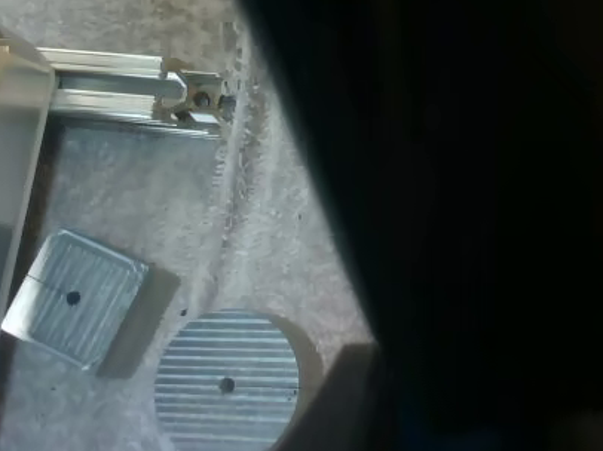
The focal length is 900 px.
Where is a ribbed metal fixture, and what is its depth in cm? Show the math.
Pixel: (229, 376)
Endpoints: (155, 386), (299, 386)
Size in the image = 299 - 155 = 144 px
Physical size ≈ 4.8 cm
Distance from the camera = focal length × physical size / size in the image = 900 × 4.8 / 144 = 30.0 cm
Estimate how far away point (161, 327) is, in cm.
33.0
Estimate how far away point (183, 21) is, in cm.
36.2
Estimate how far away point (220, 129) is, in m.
0.35
